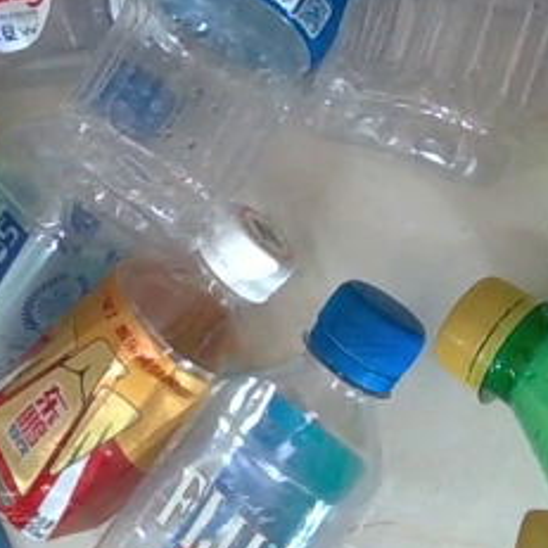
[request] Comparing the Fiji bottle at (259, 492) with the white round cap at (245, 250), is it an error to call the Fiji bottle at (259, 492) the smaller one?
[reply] yes
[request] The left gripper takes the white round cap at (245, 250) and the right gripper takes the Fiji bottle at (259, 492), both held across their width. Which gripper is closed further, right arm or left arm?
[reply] left arm
